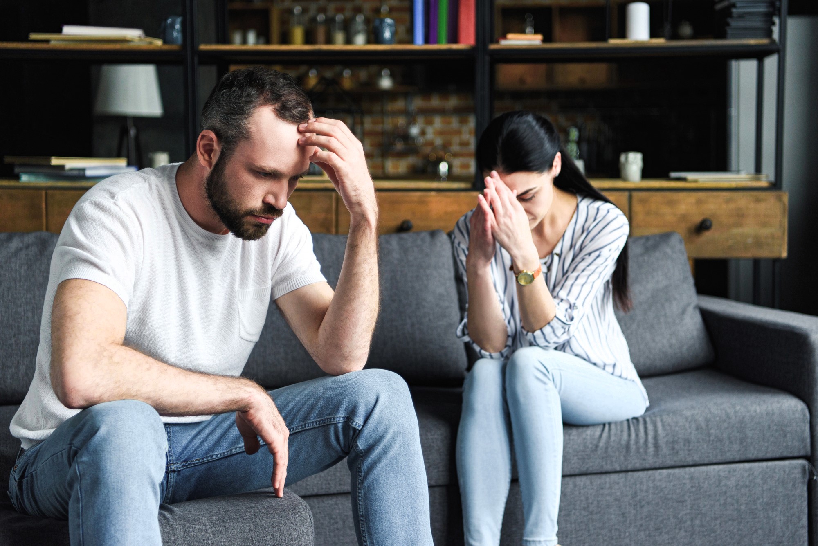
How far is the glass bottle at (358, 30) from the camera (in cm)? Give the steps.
Opposite edges: (359, 12), (359, 44)
Physical size ≈ 18.3 cm
Size in pixels = 44 − 12 = 32 px
Focal length ≈ 720 px
Distance = focal length × physical size / size in pixels = 720 × 18.3 / 32 = 411.8 cm
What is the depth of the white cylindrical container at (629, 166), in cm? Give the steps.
Opposite edges: (631, 151), (631, 181)
Physical size ≈ 11.2 cm
Size in pixels = 181 − 151 = 30 px
Distance = focal length × physical size / size in pixels = 720 × 11.2 / 30 = 268.8 cm
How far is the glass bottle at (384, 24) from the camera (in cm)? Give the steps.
Opposite edges: (384, 4), (384, 44)
Physical size ≈ 15.5 cm
Size in pixels = 44 − 4 = 40 px
Distance = focal length × physical size / size in pixels = 720 × 15.5 / 40 = 279.0 cm
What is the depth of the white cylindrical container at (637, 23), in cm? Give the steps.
Opposite edges: (637, 2), (637, 40)
Physical size ≈ 13.8 cm
Size in pixels = 40 − 2 = 38 px
Distance = focal length × physical size / size in pixels = 720 × 13.8 / 38 = 261.5 cm
